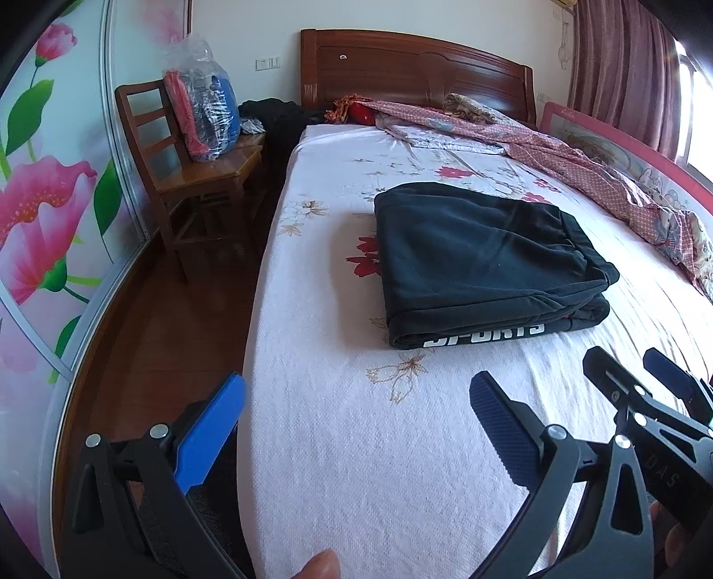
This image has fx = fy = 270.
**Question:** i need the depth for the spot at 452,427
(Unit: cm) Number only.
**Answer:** 18

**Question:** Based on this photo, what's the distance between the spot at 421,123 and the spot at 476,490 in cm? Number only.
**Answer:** 131

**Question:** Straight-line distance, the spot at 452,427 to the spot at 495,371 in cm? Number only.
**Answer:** 7

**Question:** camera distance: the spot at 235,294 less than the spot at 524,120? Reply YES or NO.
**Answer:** YES

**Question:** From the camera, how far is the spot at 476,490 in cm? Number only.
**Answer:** 15

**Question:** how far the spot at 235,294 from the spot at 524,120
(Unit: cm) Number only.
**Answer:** 240

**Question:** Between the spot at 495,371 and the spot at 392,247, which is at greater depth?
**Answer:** spot at 392,247

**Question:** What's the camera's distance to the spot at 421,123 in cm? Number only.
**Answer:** 104

